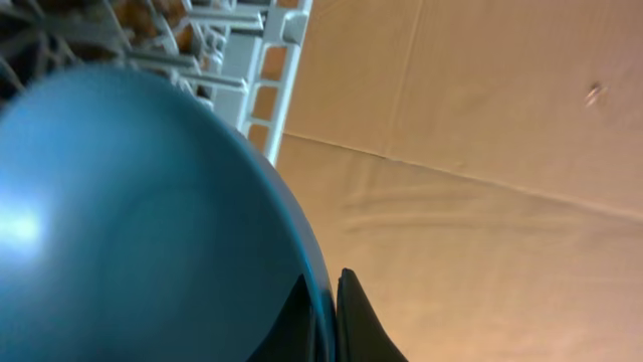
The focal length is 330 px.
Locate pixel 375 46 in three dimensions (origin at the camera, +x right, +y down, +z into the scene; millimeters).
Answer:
(75, -175, 429)

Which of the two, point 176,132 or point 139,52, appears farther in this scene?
point 139,52

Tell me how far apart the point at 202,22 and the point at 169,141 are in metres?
0.23

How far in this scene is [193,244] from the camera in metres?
0.12

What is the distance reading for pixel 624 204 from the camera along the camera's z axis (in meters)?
0.32

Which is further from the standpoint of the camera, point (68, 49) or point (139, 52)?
point (139, 52)

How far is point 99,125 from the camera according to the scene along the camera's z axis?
4.76 inches

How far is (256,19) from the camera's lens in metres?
0.28

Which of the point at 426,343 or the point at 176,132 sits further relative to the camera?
the point at 426,343

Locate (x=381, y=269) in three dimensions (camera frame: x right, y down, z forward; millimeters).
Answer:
(82, 118, 427)

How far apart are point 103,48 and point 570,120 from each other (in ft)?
1.42

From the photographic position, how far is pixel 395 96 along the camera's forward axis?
418mm

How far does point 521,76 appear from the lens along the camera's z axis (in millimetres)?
357

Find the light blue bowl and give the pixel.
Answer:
(132, 221)

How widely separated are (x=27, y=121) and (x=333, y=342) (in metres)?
0.13

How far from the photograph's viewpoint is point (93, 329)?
0.14 meters

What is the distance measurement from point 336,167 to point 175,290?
1.113 feet

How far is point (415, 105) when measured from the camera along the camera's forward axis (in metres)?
0.41
